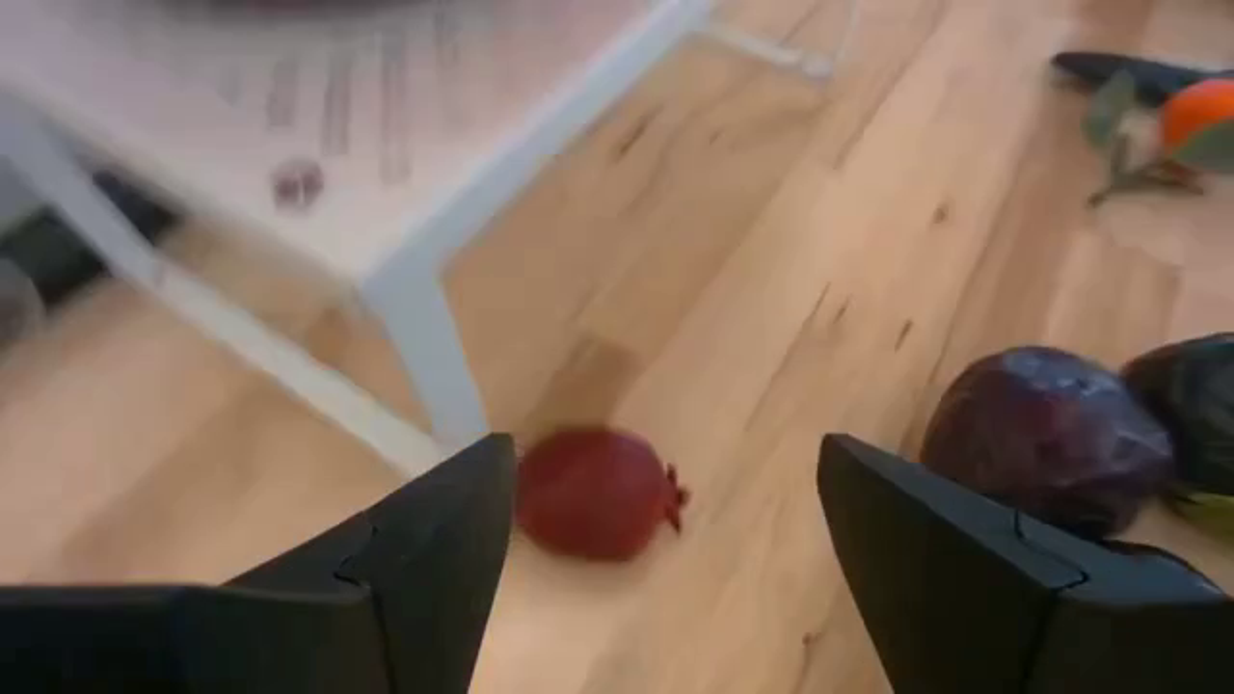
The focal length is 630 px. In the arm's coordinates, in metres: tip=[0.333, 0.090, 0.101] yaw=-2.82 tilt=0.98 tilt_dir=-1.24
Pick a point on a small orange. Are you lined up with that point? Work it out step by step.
Small orange: at (1198, 106)
Spot straight below the gripper: (656, 610)
Gap right in the image ≈ 0.255 m
Gap up in the image ≈ 0.212 m
Image right, in the arm's axes = (cos(yaw), sin(yaw)) = (cos(-2.82), sin(-2.82)) = (-0.949, -0.316)
Image up, in the arm's axes = (-sin(yaw), cos(yaw)) = (0.316, -0.949)
Move = gap right × image right + gap up × image up = 0.255 × (-0.949, -0.316) + 0.212 × (0.316, -0.949) = (-0.175, -0.282) m
Target = tip + move = (0.333, 0.090) + (-0.175, -0.282) = (0.158, -0.192) m
Length of the move = √((-0.175)² + (-0.282)²) = 0.332 m
Lined up (within 0.02 m)? 0.332 ≥ 0.02, so no
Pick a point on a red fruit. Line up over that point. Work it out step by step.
Red fruit: at (598, 498)
Spot straight below the gripper: (656, 610)
Gap right in the image ≈ -0.017 m
Gap up in the image ≈ 0.018 m
Image right, in the arm's axes = (cos(yaw), sin(yaw)) = (cos(-2.82), sin(-2.82)) = (-0.949, -0.316)
Image up, in the arm's axes = (-sin(yaw), cos(yaw)) = (0.316, -0.949)
Move = gap right × image right + gap up × image up = -0.017 × (-0.949, -0.316) + 0.018 × (0.316, -0.949) = (0.022, -0.012) m
Target = tip + move = (0.333, 0.090) + (0.022, -0.012) = (0.355, 0.078) m
Length of the move = √(0.022² + (-0.012)²) = 0.025 m
Lined up already (within 0.02 m)? 0.025 ≥ 0.02, so no
